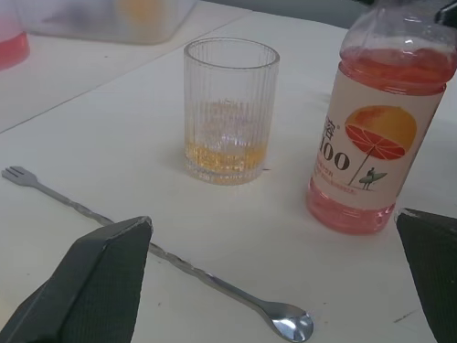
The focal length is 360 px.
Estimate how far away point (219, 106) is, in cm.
24.8
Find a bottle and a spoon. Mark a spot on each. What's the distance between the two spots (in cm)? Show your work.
Bottle: at (399, 61), depth ≈ 18.1 cm
Spoon: at (292, 324), depth ≈ 19.2 cm
Offset across the image ≈ 14.6 cm
Depth offset = 19.2 − 18.1 = 1.1 cm
Straight-line distance = √(offset across the image² + depth offset²) = √(14.6² + 1.1²) = 14.6 cm
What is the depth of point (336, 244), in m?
0.241
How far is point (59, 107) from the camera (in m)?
0.367
